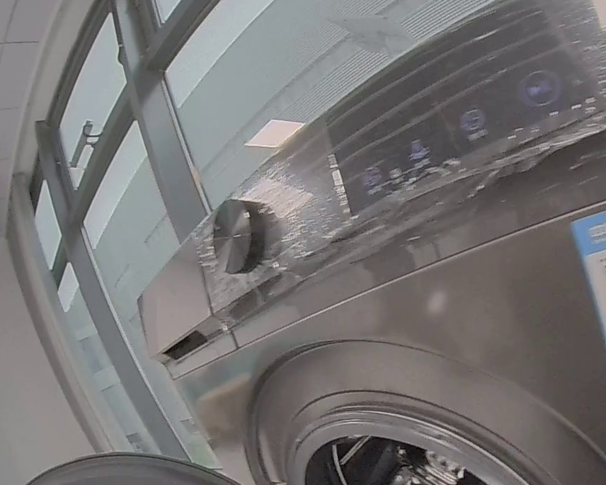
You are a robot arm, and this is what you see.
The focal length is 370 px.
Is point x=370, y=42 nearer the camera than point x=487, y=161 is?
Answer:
no
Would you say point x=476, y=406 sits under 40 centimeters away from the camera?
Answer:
yes
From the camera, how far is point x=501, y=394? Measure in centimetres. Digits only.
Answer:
19.2
